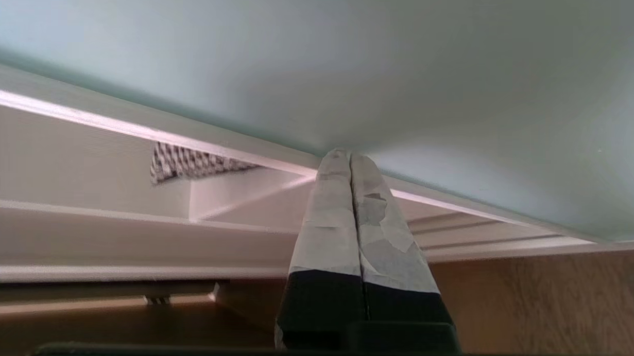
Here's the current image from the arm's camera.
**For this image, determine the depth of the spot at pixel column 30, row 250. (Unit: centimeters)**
approx. 56.8 cm

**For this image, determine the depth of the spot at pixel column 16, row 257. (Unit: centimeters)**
approx. 55.4 cm

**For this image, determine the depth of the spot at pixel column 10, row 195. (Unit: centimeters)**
approx. 55.0 cm

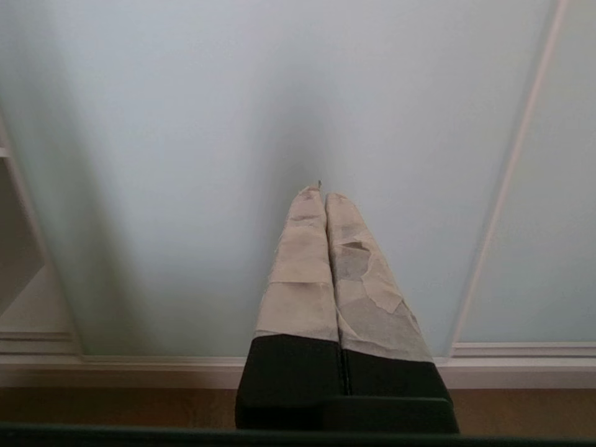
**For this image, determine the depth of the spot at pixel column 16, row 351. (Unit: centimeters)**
approx. 86.9 cm

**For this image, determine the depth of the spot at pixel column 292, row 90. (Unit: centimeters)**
approx. 57.6 cm

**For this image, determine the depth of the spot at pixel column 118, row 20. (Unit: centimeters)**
approx. 52.3 cm

